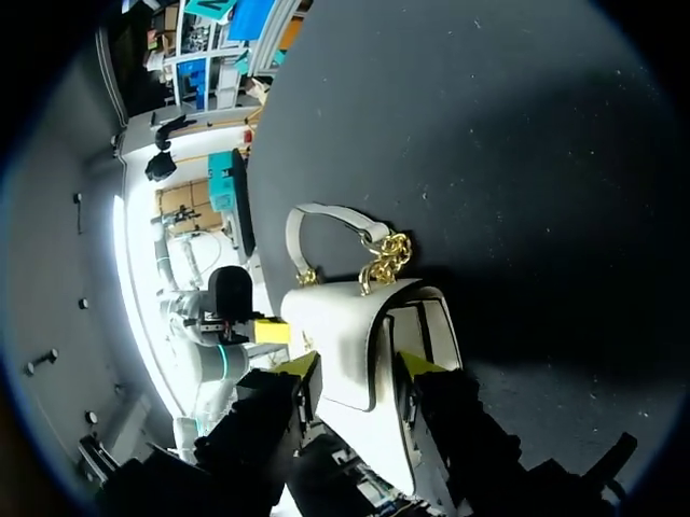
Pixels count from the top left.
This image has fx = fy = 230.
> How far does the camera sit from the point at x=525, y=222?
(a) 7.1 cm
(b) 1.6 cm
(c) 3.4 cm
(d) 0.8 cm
a
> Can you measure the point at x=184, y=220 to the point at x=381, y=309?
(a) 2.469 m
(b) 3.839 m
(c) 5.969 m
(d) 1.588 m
d
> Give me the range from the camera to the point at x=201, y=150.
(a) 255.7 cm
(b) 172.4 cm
a
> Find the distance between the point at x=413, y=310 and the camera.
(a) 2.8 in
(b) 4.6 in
b
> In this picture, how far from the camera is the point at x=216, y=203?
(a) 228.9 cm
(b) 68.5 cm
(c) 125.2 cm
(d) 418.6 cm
c
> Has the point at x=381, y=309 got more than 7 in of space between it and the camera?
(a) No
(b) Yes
a
